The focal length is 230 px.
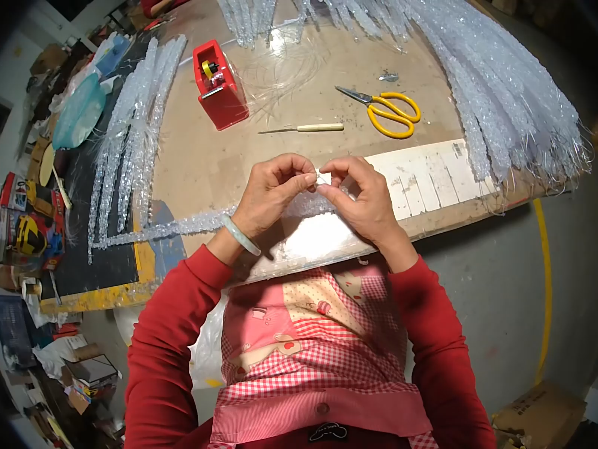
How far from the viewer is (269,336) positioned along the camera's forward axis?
406mm

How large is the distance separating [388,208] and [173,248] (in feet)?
1.22

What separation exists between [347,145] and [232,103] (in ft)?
0.71

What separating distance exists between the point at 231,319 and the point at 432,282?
40.5cm

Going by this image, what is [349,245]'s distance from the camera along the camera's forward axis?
0.34 metres

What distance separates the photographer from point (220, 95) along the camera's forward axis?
32.9 cm

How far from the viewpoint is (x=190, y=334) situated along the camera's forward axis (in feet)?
0.86

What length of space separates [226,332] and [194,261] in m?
0.28

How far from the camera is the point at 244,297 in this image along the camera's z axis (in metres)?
0.46

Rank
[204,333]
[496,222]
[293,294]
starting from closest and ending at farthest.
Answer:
[293,294], [204,333], [496,222]

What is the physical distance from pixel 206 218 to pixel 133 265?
22.5 cm

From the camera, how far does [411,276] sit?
0.29 metres

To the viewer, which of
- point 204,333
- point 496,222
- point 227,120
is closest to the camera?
point 227,120

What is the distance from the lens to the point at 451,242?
0.90 metres

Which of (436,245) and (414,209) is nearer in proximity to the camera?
(414,209)

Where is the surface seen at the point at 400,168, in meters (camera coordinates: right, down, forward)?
(0.166, -0.093, 0.345)

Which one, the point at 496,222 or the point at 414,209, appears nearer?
the point at 414,209

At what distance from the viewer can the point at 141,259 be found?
0.39 meters

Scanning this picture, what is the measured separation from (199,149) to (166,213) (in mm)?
142

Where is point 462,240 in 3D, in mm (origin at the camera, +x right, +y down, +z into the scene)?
(784, 74, 902)

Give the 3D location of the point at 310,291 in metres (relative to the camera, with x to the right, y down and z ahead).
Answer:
(0.024, 0.146, 0.489)

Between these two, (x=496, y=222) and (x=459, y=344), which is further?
(x=496, y=222)

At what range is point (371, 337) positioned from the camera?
0.40 m
